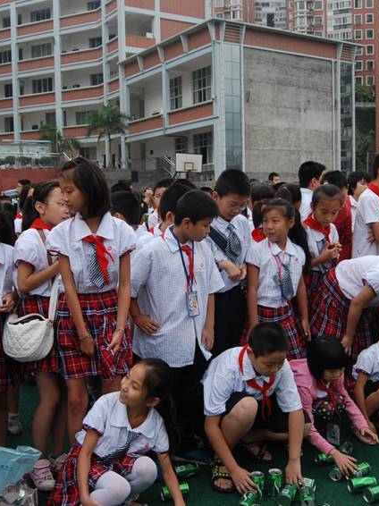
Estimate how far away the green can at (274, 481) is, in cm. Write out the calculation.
Edges: (274, 467), (277, 495)
Actual size ~ 15.7 cm
Apparent size = sqrt((277 - 274)**2 + (495 - 467)**2) = 28 px
Focal length ~ 570 px
Distance from the camera = focal length * actual size / apparent size = 570 * 15.7 / 28 = 319.6 cm
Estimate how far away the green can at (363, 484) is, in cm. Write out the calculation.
Edges: (348, 488), (376, 478)
Actual size ~ 17.1 cm
Apparent size = sqrt((376 - 348)**2 + (488 - 478)**2) = 30 px
Distance from the camera = focal length * actual size / apparent size = 570 * 17.1 / 30 = 324.9 cm
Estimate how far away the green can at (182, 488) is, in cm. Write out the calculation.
Edges: (159, 493), (189, 489)
Actual size ~ 17.1 cm
Apparent size = sqrt((189 - 159)**2 + (493 - 489)**2) = 30 px
Distance from the camera = focal length * actual size / apparent size = 570 * 17.1 / 30 = 324.9 cm
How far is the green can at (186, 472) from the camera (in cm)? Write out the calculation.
Edges: (174, 469), (198, 469)
Actual size ~ 14.7 cm
Apparent size = 198 - 174 = 24 px
Distance from the camera = focal length * actual size / apparent size = 570 * 14.7 / 24 = 349.1 cm
